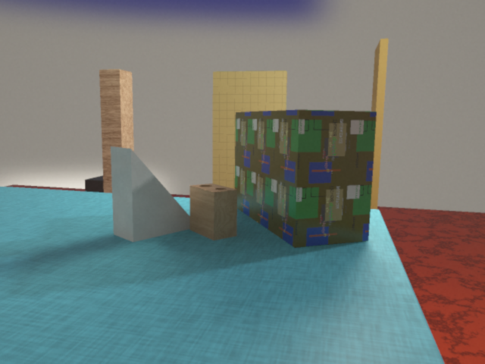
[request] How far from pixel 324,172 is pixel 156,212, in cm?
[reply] 22.2
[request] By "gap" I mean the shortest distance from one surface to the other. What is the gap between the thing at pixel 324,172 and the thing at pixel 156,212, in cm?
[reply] 9.0
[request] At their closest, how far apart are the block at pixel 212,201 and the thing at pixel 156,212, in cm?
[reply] 0.4
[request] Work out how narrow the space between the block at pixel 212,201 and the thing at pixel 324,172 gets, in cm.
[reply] 5.2
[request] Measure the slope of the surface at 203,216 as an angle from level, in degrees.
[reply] 90
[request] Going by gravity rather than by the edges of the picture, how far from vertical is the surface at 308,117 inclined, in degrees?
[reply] 0
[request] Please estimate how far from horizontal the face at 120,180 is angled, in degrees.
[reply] 90
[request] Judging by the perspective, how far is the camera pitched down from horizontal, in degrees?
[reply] 9
